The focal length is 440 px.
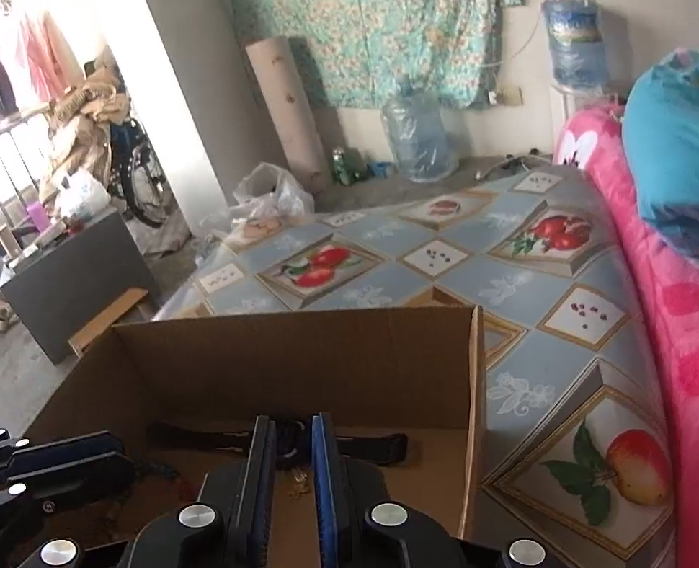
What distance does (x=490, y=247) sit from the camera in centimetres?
50.8

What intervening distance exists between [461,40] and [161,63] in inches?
51.23

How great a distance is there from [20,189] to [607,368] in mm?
2813

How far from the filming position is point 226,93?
1903mm

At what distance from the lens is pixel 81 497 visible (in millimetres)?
146

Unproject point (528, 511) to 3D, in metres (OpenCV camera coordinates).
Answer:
(0.117, 0.138, 0.235)

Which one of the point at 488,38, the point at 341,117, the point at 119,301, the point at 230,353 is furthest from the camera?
the point at 341,117

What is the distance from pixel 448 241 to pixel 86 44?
2.49 m

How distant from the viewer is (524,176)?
0.62m

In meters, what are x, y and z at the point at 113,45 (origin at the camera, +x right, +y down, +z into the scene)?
(-1.007, -1.107, 1.570)

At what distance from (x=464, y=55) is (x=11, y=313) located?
8.694 feet

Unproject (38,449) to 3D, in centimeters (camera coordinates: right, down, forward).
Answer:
(-14.7, 7.7, 16.2)

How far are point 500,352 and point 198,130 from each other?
1729 millimetres

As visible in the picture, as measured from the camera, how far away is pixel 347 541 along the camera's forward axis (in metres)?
0.07

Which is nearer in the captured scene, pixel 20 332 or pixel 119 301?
pixel 119 301

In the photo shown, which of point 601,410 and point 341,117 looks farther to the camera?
point 341,117

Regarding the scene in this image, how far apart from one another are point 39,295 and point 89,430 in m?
1.37

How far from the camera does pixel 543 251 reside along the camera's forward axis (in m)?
0.45

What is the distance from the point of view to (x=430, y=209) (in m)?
0.65

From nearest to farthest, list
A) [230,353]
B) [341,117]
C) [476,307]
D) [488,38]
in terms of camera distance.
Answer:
1. [476,307]
2. [230,353]
3. [488,38]
4. [341,117]

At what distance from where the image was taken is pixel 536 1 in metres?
1.52

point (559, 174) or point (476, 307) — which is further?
point (559, 174)

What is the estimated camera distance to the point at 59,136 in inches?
70.31
